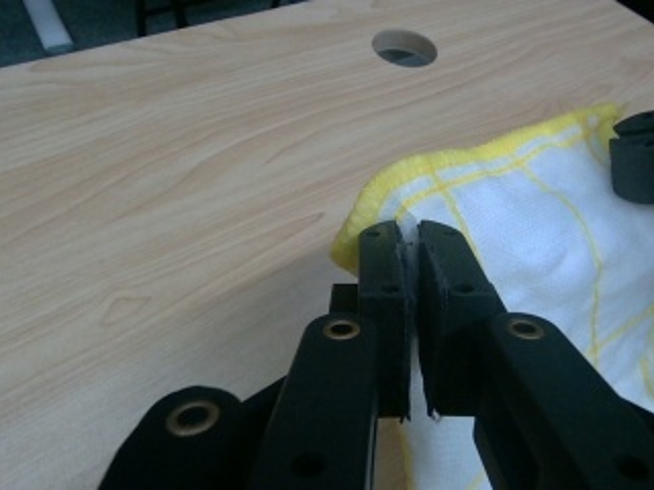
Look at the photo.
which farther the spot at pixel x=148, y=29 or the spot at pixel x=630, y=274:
The spot at pixel x=148, y=29.
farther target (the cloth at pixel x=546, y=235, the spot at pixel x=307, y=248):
The spot at pixel x=307, y=248.
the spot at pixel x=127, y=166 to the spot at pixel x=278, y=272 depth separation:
3 cm.
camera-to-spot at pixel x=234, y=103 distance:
28 cm.
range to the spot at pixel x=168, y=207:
23 cm.
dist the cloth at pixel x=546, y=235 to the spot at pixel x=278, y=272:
13 cm.
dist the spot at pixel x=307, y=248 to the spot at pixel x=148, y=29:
130 cm.
